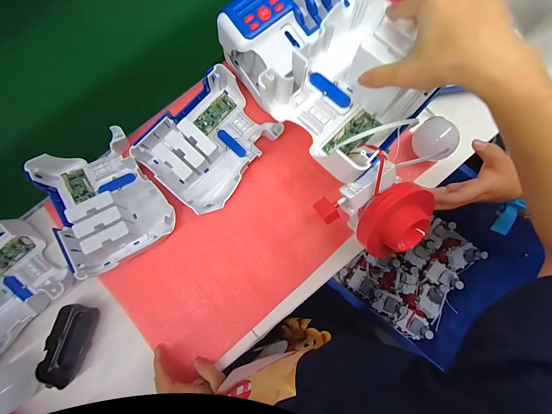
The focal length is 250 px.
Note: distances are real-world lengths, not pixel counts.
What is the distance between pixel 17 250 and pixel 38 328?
126 mm

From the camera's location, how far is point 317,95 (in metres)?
0.28

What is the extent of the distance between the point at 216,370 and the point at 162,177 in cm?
30.2

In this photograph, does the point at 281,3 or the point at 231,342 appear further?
the point at 231,342

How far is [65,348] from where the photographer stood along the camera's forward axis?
1.236 feet

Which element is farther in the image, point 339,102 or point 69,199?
point 69,199

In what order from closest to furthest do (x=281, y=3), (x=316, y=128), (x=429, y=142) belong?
(x=316, y=128)
(x=281, y=3)
(x=429, y=142)

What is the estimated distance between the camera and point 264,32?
0.33 meters

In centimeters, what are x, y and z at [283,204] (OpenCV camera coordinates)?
(1.1, -0.5, 39.4)

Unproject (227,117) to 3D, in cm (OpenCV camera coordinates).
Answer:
(-7.8, -14.3, 40.4)

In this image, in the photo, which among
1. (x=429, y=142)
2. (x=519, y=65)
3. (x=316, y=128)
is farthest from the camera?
(x=429, y=142)

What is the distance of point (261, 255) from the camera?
38.8 cm

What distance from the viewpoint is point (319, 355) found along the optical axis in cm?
34.3

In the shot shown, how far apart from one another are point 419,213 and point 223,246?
0.890 feet

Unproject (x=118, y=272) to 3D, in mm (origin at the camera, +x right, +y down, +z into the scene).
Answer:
(-242, 100, 385)

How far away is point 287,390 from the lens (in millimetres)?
231

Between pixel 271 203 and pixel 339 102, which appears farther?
pixel 271 203

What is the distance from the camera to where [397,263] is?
0.74 metres

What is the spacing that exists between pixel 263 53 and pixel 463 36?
0.23 metres

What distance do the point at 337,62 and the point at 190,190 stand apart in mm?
270

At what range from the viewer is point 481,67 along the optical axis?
0.18 meters

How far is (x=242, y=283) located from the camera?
384 millimetres

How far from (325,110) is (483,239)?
0.75 m
